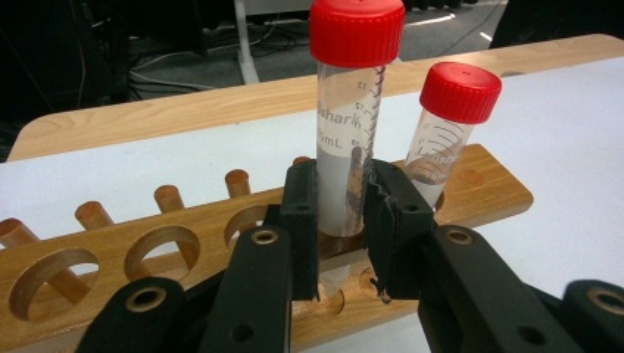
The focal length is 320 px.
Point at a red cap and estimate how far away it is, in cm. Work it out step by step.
Pixel: (356, 25)
Edge pixels: (311, 33), (401, 33)
Apparent span = 401 - 311 = 90 px
Physical span ~ 1.8 cm
Depth = focal length * physical span / apparent span = 320 * 1.8 / 90 = 6.4 cm
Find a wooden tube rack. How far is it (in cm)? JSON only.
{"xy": [480, 194], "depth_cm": 12.2}
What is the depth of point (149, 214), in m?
0.217
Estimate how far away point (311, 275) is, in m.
0.078
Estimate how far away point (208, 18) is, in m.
1.840
